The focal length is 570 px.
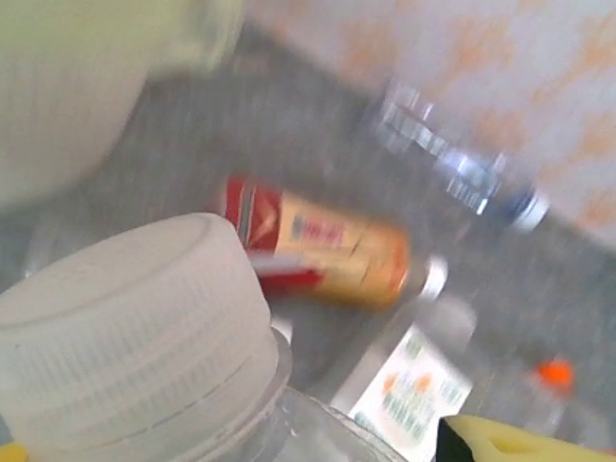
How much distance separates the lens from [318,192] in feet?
1.528

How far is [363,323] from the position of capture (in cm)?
43.6

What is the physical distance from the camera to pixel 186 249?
0.234 feet

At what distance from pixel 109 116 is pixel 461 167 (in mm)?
325

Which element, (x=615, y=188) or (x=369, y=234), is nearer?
(x=369, y=234)

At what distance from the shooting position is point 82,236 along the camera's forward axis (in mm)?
366

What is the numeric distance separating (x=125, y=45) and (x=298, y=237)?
177mm

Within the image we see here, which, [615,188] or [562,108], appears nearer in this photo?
[562,108]

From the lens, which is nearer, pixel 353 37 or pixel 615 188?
pixel 353 37

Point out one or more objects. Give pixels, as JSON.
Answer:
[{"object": "clear white-capped bottle", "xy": [132, 359]}]

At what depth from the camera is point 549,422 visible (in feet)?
1.354

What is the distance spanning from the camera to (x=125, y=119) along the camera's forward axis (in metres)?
0.374

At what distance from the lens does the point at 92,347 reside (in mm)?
62

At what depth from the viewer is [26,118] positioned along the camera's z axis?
9.99 inches

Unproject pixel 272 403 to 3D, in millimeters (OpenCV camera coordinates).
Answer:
(-4, 21, 71)

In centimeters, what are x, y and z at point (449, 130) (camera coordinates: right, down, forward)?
(12.5, -8.9, 51.2)

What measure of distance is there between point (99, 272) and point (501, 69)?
1.556 feet

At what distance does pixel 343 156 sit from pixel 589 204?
26.0 centimetres
